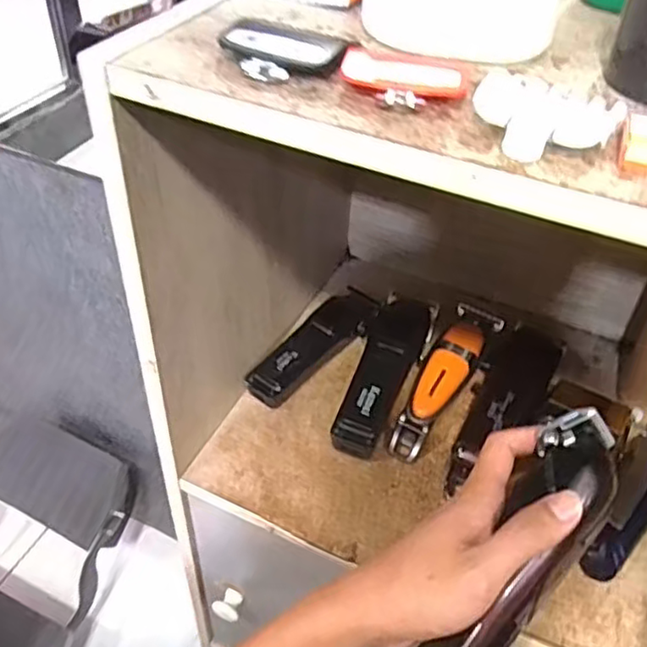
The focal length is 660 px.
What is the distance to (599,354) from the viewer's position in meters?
0.573

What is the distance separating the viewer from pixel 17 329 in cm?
110.6

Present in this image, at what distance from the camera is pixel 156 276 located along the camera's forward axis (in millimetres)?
348

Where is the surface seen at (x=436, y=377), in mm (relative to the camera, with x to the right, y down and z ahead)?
(87, 41, 504)

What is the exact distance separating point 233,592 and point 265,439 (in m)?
0.159

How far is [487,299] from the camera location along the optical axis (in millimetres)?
594

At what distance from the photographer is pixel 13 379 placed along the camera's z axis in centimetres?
120.1

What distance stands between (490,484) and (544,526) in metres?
0.038

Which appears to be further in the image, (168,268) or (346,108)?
(168,268)

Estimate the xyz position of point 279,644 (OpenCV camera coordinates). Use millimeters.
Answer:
(-24, 174, 355)

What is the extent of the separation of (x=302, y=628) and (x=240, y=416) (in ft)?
0.605

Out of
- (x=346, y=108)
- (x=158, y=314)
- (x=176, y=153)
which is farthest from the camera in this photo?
(x=158, y=314)

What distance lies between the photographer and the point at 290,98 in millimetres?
248

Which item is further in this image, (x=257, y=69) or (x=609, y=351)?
(x=609, y=351)

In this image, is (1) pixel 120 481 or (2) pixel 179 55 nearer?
(2) pixel 179 55

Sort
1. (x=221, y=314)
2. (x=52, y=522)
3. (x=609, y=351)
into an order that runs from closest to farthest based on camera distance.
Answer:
(x=221, y=314)
(x=609, y=351)
(x=52, y=522)

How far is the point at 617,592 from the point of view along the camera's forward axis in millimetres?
419

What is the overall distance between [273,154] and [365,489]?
0.793ft

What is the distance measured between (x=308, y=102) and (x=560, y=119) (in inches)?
3.56

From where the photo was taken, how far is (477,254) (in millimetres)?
585

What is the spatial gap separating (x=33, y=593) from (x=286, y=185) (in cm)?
122.2

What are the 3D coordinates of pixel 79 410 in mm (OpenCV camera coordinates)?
(-430, 153, 1155)

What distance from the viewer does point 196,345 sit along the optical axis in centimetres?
41.9
